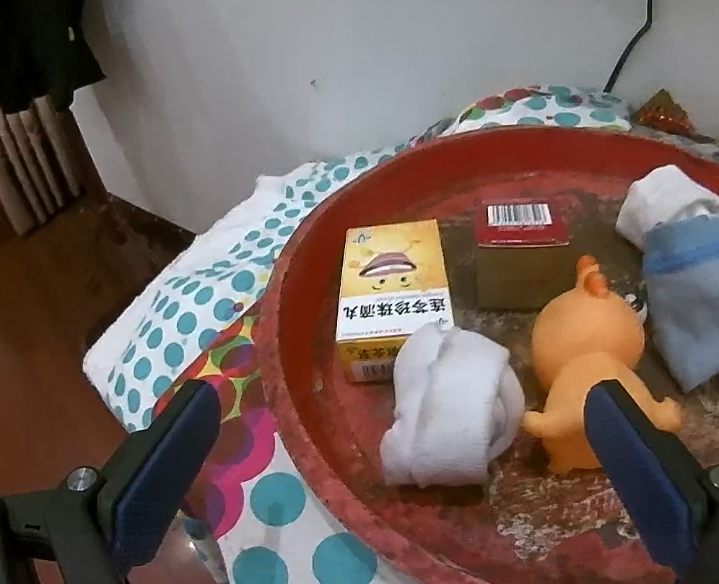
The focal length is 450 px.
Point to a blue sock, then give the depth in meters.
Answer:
[696,310], 0.150 meters

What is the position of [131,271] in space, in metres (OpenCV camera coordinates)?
(-0.826, -0.060, 1.454)

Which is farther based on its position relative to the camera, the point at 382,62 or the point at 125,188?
the point at 125,188

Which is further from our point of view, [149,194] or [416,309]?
[149,194]

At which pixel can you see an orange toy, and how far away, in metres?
[586, 362], 0.140 metres

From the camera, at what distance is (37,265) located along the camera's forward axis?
1704 mm

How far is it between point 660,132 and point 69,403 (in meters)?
1.440

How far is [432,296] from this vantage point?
0.645 feet

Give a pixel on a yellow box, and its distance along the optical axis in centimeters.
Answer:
(393, 295), 20.1 centimeters

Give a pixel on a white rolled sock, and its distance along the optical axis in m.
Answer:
(450, 425), 0.135 m

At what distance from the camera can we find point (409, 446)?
138 mm

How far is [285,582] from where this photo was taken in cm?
14.1

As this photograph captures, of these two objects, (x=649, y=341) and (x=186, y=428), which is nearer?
(x=186, y=428)

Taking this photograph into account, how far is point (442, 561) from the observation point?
0.345 ft

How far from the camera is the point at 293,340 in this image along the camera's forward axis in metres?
0.203

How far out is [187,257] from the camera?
580mm

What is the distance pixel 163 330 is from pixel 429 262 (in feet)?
1.056

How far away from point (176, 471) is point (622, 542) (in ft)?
0.486

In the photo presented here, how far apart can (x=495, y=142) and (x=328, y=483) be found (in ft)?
0.886

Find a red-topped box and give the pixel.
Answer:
(517, 252)

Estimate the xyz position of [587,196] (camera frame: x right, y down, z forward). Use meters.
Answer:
(0.164, -0.067, 0.286)

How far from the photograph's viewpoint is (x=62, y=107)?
34.10 inches
